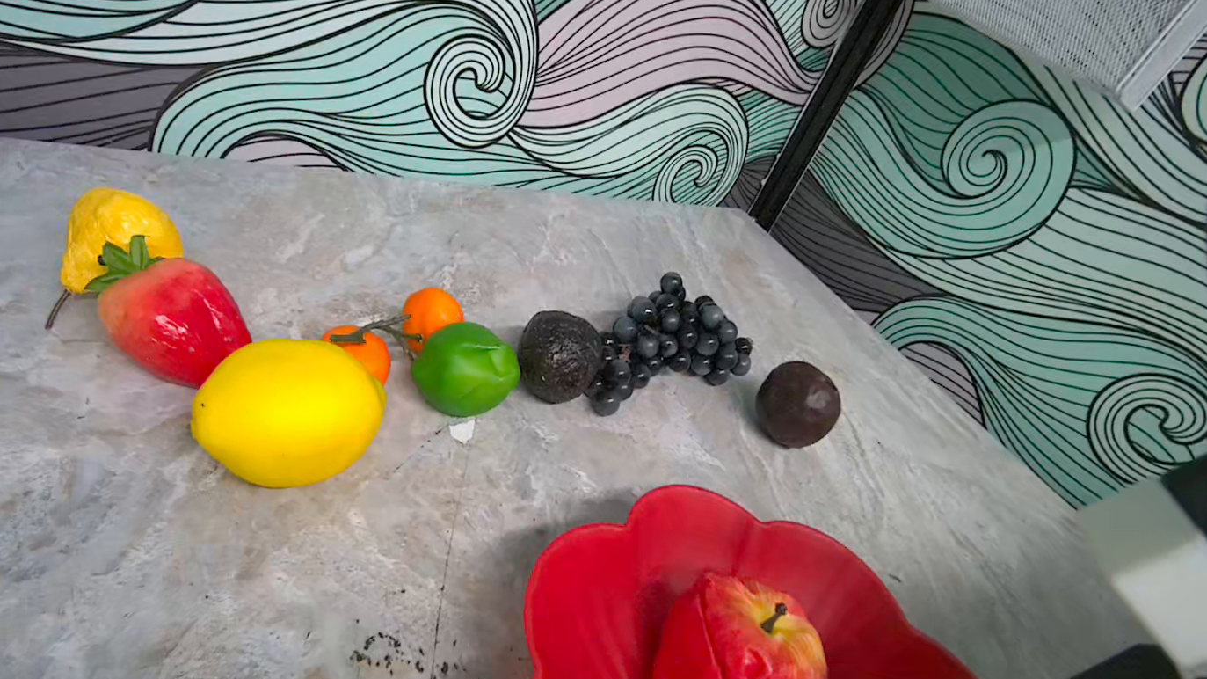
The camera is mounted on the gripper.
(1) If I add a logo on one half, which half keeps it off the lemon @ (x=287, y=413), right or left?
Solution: right
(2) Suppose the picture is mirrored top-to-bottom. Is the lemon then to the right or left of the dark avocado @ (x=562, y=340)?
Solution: left
